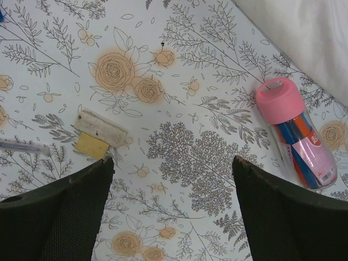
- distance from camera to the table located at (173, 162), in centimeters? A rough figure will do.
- 26 centimeters
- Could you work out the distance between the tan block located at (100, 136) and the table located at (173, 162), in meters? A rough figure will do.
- 0.09 meters
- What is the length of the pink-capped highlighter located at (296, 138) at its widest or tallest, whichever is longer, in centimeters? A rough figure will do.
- 13 centimeters
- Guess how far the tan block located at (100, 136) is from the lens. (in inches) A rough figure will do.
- 9 inches
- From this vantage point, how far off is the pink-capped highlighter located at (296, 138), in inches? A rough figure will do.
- 9 inches
